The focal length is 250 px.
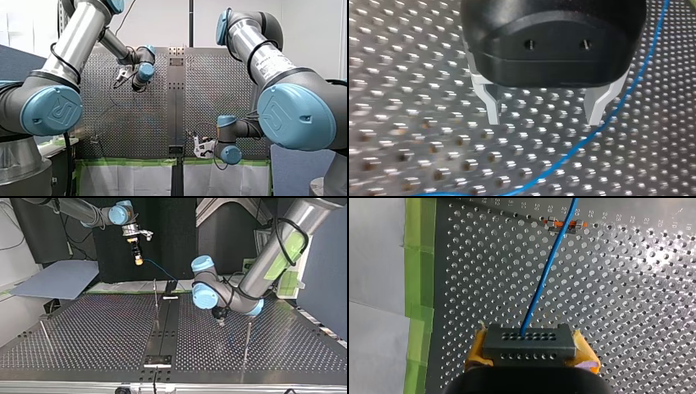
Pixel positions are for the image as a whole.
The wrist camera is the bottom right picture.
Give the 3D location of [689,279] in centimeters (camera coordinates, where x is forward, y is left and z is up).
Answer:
(38.2, -25.1, 2.5)

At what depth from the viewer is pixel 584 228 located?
1.254ft

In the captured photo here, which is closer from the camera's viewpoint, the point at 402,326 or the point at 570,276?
the point at 570,276

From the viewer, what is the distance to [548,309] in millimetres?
418

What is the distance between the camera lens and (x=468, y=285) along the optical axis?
0.42 m

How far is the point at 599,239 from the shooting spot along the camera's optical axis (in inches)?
15.11

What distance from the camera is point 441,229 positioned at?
407 mm

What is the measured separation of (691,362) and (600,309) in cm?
17.3

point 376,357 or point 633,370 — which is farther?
point 376,357

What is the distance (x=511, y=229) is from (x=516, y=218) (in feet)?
0.06

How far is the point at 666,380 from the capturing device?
1.392 ft

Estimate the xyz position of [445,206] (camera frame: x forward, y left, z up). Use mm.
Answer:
(398, 119, 138)

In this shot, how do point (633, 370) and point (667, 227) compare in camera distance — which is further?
point (633, 370)

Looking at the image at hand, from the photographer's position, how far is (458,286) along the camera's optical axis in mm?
426

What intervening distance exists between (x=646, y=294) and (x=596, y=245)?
0.11 meters

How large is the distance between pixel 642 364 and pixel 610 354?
5.4cm

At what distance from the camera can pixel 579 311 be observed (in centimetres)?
41.3
